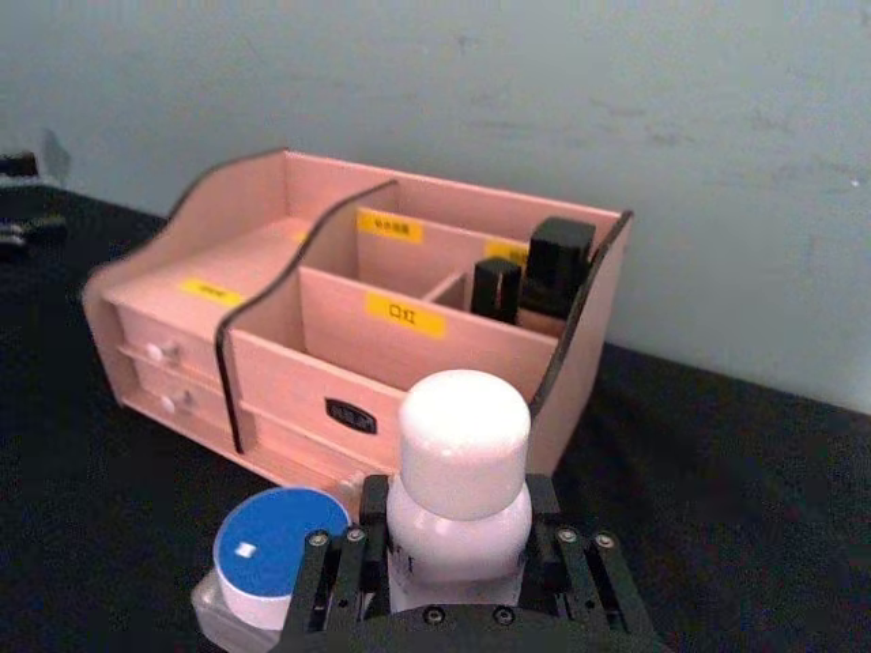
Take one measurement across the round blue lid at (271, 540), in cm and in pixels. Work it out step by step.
True size: about 5.0 cm
Edges: (233, 585), (314, 490)
Apparent size = sqrt((314 - 233)^2 + (585 - 490)^2) = 125 px
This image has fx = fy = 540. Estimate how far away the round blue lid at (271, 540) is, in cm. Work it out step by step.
Distance from the camera = focal length * true size / apparent size = 540 * 5.0 / 125 = 21.6 cm
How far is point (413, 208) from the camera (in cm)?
39.2
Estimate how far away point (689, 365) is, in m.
0.445
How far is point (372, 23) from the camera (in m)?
0.443
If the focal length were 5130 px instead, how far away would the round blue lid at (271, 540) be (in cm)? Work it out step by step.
Distance from the camera = focal length * true size / apparent size = 5130 * 5.0 / 125 = 205.2 cm
